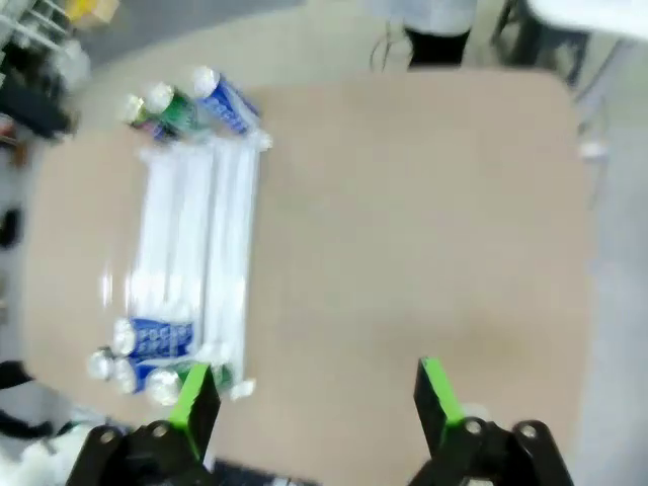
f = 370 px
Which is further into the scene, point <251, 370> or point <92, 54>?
Point <92, 54>
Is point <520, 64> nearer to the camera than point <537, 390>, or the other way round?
Point <537, 390>
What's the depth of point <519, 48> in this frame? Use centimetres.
100.1cm
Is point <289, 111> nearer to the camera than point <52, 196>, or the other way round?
Point <289, 111>
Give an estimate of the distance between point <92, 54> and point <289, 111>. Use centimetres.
264.9cm
